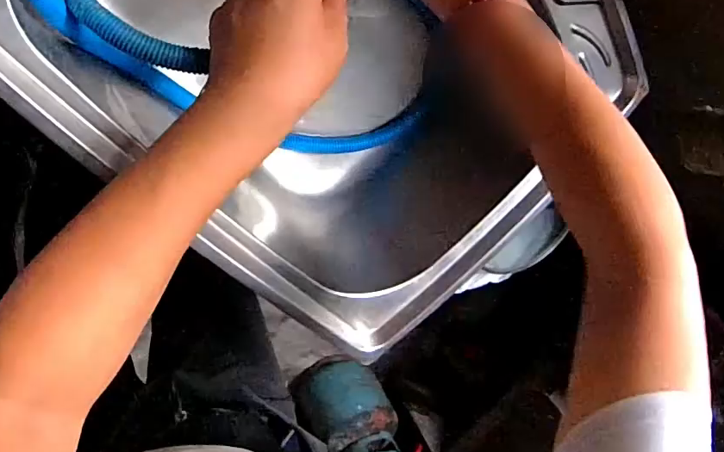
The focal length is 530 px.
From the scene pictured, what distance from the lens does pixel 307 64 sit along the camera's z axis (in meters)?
0.27

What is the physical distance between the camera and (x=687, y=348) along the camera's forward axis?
250 millimetres

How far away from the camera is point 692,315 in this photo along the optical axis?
0.26m

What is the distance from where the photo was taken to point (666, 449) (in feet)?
0.69

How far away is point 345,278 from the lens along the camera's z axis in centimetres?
46.6

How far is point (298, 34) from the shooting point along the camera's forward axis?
26.7 centimetres

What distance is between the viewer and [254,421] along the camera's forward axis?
15.44 inches

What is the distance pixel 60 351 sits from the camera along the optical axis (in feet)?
0.70

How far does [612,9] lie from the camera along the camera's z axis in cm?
41.8
